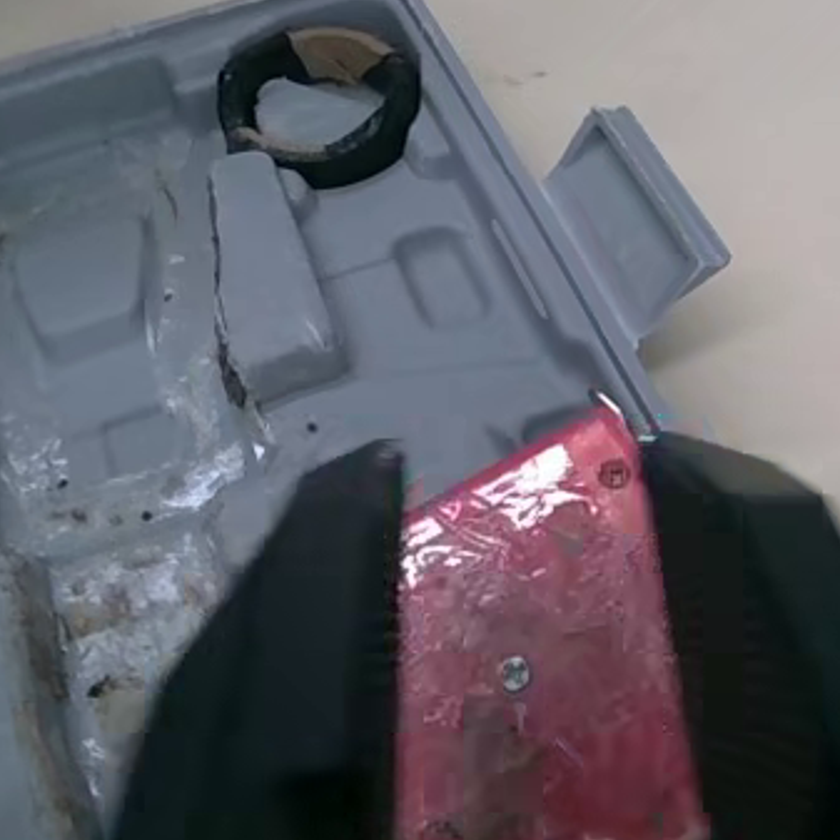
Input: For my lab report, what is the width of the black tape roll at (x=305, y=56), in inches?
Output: 1.7
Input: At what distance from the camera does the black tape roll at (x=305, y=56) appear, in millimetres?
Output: 225
